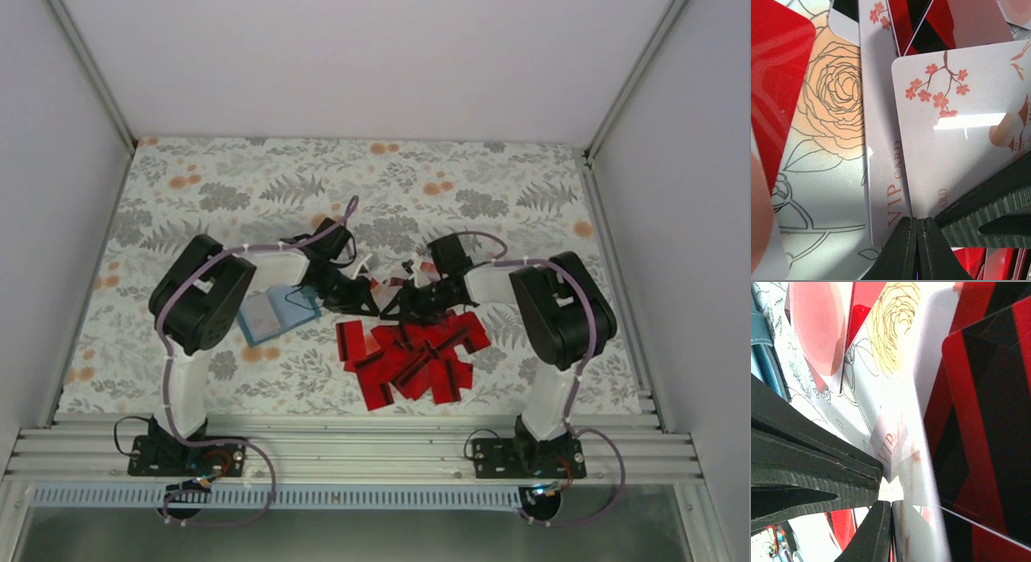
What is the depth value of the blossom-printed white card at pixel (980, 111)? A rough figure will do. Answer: It's roughly 8 cm from the lens.
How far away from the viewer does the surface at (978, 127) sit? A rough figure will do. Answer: Close to 8 cm.
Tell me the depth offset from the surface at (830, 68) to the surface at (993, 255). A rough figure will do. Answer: Just about 8 cm.
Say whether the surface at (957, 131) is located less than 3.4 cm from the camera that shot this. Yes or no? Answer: no
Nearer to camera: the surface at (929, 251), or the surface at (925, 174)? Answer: the surface at (929, 251)
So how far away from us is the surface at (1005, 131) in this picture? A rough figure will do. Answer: Roughly 8 cm.
